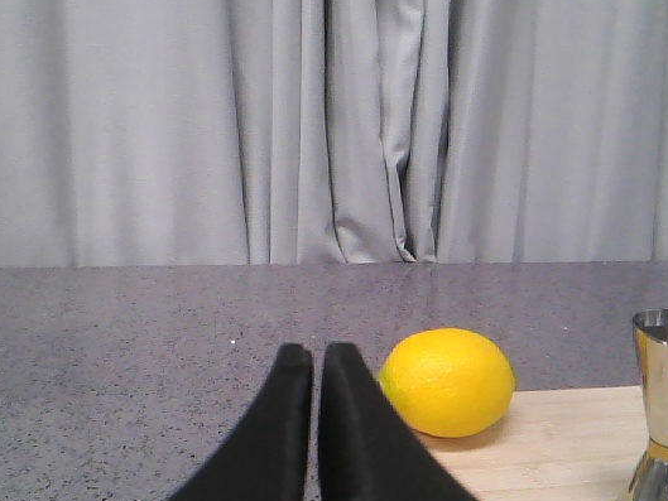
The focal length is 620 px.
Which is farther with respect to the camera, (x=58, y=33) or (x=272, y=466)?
(x=58, y=33)

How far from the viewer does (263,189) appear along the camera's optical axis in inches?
28.82

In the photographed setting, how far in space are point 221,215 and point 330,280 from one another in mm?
149

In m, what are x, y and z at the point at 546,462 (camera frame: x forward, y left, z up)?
(0.392, -0.128, -0.128)

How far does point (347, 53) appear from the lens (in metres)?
0.674

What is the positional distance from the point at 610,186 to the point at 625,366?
31.6 centimetres

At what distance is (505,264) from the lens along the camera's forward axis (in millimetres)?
795

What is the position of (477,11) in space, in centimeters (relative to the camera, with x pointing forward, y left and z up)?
(69.5, -16.2, 26.9)

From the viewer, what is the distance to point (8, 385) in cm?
47.7

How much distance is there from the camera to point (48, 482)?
1.248 feet

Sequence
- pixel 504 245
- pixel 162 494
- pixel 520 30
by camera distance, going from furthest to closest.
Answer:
1. pixel 504 245
2. pixel 520 30
3. pixel 162 494

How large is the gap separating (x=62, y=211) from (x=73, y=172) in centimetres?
4.6

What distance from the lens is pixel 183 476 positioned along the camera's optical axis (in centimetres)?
39.1

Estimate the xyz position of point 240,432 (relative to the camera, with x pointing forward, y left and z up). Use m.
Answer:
(0.083, 0.012, -0.024)

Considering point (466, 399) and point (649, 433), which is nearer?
point (649, 433)

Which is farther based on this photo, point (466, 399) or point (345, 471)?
point (466, 399)

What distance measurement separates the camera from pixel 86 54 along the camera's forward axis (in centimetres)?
67.6

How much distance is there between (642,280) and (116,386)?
606mm

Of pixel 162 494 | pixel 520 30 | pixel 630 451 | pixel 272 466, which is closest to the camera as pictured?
pixel 272 466

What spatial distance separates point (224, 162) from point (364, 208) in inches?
6.88

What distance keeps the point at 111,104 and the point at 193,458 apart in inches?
17.47

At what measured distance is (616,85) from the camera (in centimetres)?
74.9

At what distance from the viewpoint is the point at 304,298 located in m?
0.660
